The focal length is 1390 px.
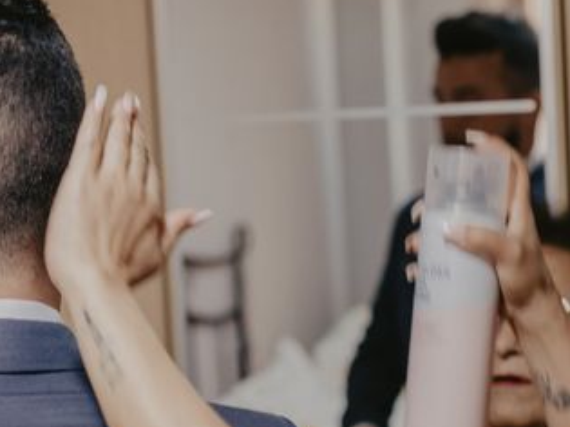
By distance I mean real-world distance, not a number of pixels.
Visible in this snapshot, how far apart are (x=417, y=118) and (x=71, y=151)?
647mm

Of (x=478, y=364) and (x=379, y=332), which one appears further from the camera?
(x=379, y=332)

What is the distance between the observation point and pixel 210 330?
65.1 inches

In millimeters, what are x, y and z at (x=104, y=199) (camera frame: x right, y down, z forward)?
(-120, -9, 917)

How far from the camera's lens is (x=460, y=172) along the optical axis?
1037 mm

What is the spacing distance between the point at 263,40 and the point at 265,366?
385 millimetres

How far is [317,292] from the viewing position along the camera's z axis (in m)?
1.62

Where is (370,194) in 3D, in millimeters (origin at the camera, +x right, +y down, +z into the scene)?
(98, -22, 1596)

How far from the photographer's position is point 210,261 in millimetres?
1656

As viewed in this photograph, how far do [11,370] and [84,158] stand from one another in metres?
0.15

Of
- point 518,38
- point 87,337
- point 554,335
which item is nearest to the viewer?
point 87,337

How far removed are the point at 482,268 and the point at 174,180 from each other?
68 cm

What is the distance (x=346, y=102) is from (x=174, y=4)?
24 centimetres

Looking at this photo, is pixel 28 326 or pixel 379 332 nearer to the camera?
pixel 28 326

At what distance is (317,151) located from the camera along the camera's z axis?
161 cm

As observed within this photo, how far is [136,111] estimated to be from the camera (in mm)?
948

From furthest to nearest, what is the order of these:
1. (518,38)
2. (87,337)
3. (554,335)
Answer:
1. (518,38)
2. (554,335)
3. (87,337)

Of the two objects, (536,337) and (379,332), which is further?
(379,332)

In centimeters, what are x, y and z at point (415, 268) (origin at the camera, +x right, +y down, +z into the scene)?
(10, 4, 108)

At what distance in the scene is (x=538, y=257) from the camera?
1157 millimetres

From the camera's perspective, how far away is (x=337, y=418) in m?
1.62

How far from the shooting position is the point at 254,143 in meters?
1.63

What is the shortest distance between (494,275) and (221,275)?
662mm
